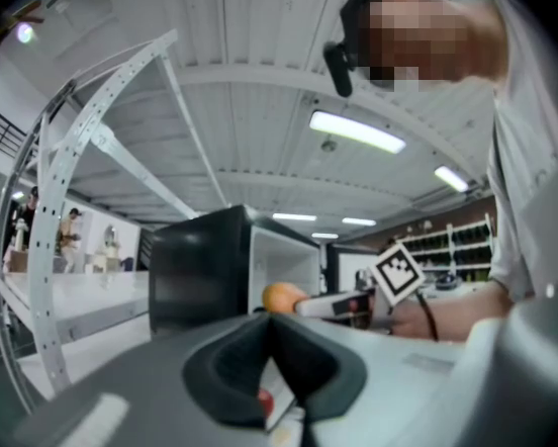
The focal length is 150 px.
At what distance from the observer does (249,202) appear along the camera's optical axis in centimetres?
414.0

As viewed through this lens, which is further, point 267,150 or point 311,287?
point 267,150

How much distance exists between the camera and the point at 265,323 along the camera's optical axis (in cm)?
9.4

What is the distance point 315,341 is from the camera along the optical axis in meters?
0.06

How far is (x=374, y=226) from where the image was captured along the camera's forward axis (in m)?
4.89

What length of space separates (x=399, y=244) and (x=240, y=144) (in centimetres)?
239.5

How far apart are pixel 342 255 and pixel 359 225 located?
16.977 feet

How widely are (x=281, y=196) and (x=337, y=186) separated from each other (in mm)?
1320

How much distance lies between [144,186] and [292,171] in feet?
8.78

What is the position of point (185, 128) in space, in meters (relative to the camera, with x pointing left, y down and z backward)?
(0.469, -0.500, -0.646)

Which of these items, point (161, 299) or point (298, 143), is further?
point (298, 143)

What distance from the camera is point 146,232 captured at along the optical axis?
2969 mm

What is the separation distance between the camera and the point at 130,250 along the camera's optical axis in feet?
8.19

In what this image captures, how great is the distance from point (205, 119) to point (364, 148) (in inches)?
88.99

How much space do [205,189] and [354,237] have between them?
525.3 cm

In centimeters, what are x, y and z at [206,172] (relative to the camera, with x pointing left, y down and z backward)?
(54.3, -39.8, -106.8)

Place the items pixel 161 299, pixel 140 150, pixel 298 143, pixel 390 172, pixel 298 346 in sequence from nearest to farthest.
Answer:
pixel 298 346 → pixel 161 299 → pixel 140 150 → pixel 298 143 → pixel 390 172

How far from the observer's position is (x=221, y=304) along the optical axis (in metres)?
0.16

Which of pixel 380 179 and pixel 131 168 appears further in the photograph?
pixel 380 179

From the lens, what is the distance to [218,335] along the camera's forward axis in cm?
6.1

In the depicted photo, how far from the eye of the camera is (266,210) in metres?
4.49

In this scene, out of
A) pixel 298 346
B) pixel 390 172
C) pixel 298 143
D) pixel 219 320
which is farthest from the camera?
pixel 390 172

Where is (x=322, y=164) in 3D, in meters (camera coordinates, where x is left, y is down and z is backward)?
(-0.775, -1.044, -2.588)
